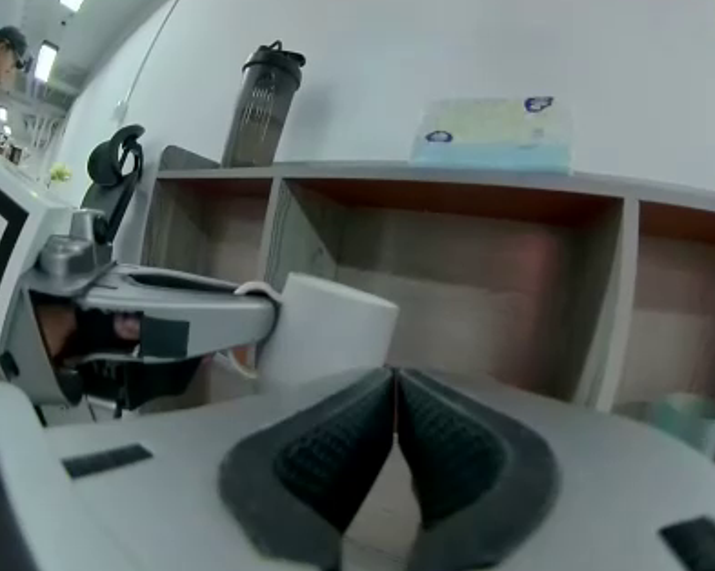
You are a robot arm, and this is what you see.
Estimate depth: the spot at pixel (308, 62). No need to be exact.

16 in or so.

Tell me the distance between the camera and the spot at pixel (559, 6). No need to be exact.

Close to 8 in.

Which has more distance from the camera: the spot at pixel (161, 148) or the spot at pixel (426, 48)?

The spot at pixel (161, 148), by depth.

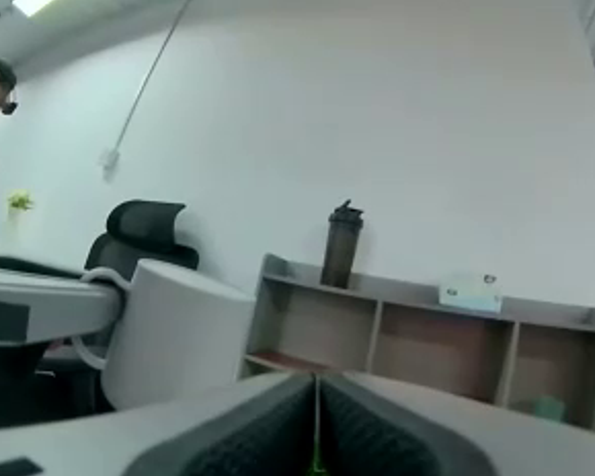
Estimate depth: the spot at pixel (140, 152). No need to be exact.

51 in or so.

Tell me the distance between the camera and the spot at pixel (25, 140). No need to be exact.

Close to 74 in.

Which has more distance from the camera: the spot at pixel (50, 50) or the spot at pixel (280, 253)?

The spot at pixel (50, 50), by depth.

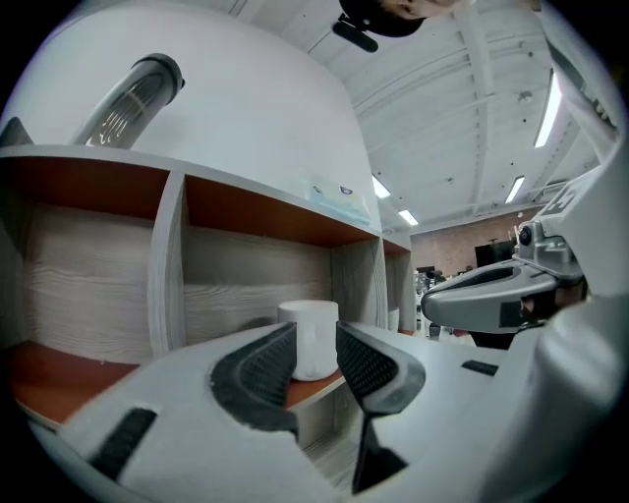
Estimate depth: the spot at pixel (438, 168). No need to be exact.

75 in or so.

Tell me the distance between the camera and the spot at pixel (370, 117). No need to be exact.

Close to 52 in.

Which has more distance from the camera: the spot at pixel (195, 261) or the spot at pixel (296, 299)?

The spot at pixel (296, 299), by depth.

